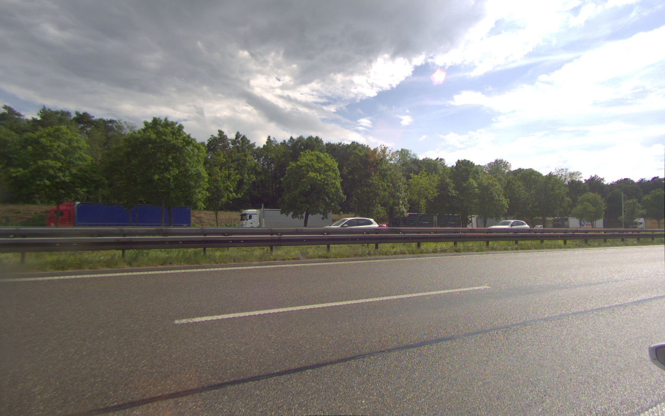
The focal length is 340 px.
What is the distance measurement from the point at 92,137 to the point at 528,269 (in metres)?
65.1

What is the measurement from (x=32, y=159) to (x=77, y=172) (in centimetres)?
312

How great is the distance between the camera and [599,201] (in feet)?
251

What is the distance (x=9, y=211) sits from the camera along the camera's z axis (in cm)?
5105

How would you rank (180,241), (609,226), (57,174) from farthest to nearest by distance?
(57,174)
(609,226)
(180,241)

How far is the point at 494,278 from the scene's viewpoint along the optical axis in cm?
753

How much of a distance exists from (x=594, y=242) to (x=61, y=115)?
9202 cm

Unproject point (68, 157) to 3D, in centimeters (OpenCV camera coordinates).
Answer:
(-2274, -434, 2908)

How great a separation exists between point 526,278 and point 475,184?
53712 mm

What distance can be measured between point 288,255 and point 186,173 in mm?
28597

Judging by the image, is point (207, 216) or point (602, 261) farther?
point (207, 216)

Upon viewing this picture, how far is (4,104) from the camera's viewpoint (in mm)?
66052

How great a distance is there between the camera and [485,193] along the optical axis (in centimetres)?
5572

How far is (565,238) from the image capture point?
19290 mm

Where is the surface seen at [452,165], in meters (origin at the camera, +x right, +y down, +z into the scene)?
(20.98, -7.77, 61.16)

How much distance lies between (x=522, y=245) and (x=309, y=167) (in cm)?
2870

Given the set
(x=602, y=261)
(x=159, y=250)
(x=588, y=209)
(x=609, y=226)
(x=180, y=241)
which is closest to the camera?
(x=180, y=241)

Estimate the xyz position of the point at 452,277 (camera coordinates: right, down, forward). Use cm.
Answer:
(270, 148, 786)

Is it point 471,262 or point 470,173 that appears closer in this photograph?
point 471,262

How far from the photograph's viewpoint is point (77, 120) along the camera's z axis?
235 feet

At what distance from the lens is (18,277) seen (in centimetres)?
717

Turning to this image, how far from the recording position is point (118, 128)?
63.1 meters

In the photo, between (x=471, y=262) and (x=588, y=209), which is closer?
(x=471, y=262)
